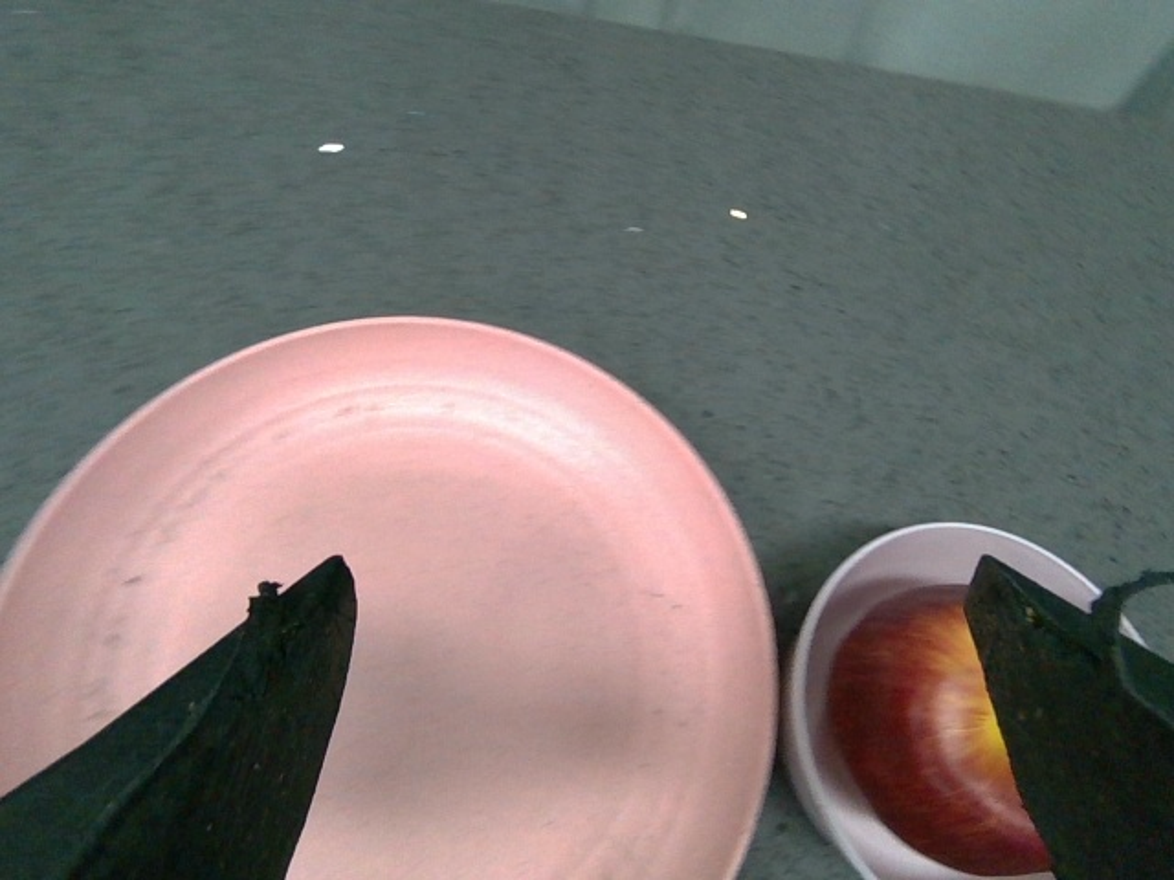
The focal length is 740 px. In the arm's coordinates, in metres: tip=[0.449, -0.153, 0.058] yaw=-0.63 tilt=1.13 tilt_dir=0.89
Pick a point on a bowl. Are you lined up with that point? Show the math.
Bowl: at (927, 554)
Spot straight below the gripper: (549, 778)
Error right in the image ≈ 0.122 m
Error up in the image ≈ 0.069 m
Image right, in the arm's axes = (cos(yaw), sin(yaw)) = (cos(-0.63), sin(-0.63)) = (0.808, -0.589)
Image up, in the arm's axes = (-sin(yaw), cos(yaw)) = (0.589, 0.808)
Move = error right · image right + error up · image up = 0.122 · (0.808, -0.589) + 0.069 · (0.589, 0.808) = (0.139, -0.016) m
New position = tip + move = (0.449, -0.153) + (0.139, -0.016) = (0.588, -0.169) m
Distance to move = √(0.139² + (-0.016)²) = 0.140 m
Lined up (within 0.02 m)? 0.140 ≥ 0.02, so no
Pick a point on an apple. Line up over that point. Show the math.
Apple: at (910, 714)
Spot straight below the gripper: (549, 778)
Error right in the image ≈ 0.089 m
Error up in the image ≈ 0.009 m
Image right, in the arm's axes = (cos(yaw), sin(yaw)) = (cos(-0.63), sin(-0.63)) = (0.808, -0.589)
Image up, in the arm's axes = (-sin(yaw), cos(yaw)) = (0.589, 0.808)
Move = error right · image right + error up · image up = 0.089 · (0.808, -0.589) + 0.009 · (0.589, 0.808) = (0.077, -0.045) m
New position = tip + move = (0.449, -0.153) + (0.077, -0.045) = (0.526, -0.198) m
Distance to move = √(0.077² + (-0.045)²) = 0.089 m
Already lined up (within 0.02 m)? 0.089 ≥ 0.02, so no
